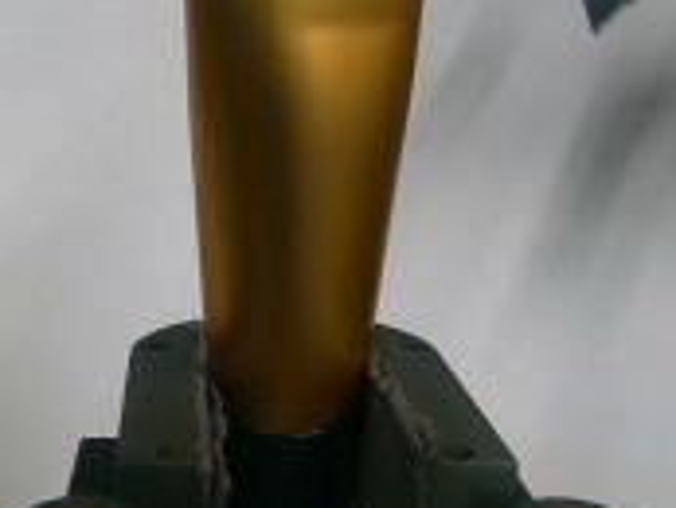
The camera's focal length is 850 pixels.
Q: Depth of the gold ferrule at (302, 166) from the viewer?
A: 8.2 cm
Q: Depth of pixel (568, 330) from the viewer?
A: 32.0 cm
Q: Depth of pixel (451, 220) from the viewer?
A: 34.2 cm
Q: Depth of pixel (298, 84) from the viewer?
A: 7.9 cm
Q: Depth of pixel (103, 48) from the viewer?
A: 36.6 cm
